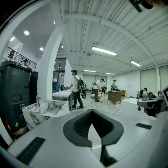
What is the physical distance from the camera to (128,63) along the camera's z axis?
2.639 metres

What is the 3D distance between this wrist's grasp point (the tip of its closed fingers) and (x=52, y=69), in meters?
1.156

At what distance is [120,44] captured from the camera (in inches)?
58.46

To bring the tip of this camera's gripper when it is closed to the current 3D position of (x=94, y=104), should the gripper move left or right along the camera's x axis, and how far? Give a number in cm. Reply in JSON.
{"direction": "right", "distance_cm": 56.1}

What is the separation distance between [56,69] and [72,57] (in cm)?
375.5

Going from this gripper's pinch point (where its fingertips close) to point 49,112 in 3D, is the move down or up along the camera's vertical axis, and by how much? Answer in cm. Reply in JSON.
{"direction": "down", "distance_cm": 39.1}

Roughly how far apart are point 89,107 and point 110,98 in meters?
1.516

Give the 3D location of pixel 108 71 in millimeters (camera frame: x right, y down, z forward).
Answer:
(2549, -1265, 4713)

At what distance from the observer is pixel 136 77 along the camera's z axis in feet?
9.643

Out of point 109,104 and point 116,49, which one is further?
point 109,104

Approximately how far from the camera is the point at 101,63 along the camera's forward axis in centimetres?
358.4

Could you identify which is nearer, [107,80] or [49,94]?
[49,94]

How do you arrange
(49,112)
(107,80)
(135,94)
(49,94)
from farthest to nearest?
1. (107,80)
2. (135,94)
3. (49,94)
4. (49,112)

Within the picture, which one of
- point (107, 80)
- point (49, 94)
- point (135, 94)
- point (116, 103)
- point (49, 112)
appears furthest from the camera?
point (107, 80)

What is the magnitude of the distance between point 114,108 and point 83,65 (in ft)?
12.990

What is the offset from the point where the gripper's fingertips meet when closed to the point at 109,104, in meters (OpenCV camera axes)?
(1.390, 1.122, 2.369)

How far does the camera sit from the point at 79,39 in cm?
166.1

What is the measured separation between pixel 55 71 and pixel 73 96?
5.348 meters

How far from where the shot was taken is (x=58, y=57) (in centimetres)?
578.8

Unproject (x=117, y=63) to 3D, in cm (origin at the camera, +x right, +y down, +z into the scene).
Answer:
(222.8, -142.3, 280.3)

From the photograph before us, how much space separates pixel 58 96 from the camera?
4.432 feet

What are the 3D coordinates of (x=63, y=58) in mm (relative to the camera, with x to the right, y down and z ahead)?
(-2695, -3281, 5907)

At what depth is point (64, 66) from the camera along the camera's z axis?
599.5 centimetres

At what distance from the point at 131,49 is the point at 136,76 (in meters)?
2.867

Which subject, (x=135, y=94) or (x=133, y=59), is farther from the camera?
(x=135, y=94)

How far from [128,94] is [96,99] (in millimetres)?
3432

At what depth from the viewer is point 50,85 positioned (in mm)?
936
